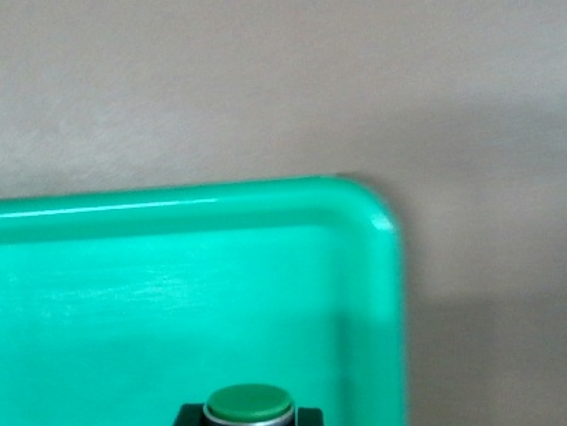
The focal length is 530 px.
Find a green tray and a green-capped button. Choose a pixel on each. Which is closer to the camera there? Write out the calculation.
Green tray: at (29, 337), depth: about 24.9 cm
Green-capped button: at (240, 403), depth: about 14.3 cm
Compare the depths: 14.3 < 24.9
Answer: green-capped button
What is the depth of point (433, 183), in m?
0.223
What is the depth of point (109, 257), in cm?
23.8
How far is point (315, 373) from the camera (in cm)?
24.2
